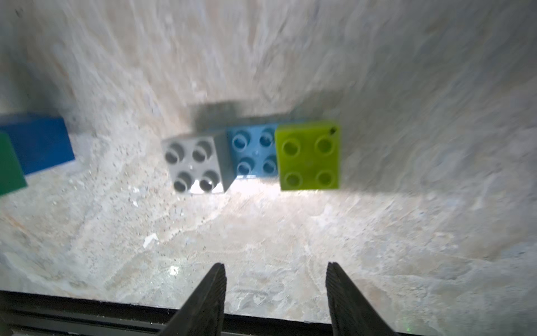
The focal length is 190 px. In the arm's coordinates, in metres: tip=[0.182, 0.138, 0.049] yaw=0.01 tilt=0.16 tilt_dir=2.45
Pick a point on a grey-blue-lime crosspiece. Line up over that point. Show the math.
Grey-blue-lime crosspiece: at (255, 155)
Going straight down, the gripper lands at: (282, 212)
Error right in the picture ≈ -0.017 m
Error up in the picture ≈ 0.044 m
Picture right, in the arm's axes = (cos(yaw), sin(yaw)) = (cos(0.01), sin(0.01)) = (1.000, 0.010)
Picture up, in the arm's axes = (-sin(yaw), cos(yaw)) = (-0.010, 1.000)
Move = error right * picture right + error up * picture up = -0.017 * (1.000, 0.010) + 0.044 * (-0.010, 1.000) = (-0.017, 0.044) m
Target = tip + move = (0.182, 0.138) + (-0.017, 0.044) = (0.165, 0.182) m
Distance to move = sqrt((-0.017)^2 + 0.044^2) = 0.047 m
Lined up before moving (within 0.02 m)? 0.047 >= 0.02, so no
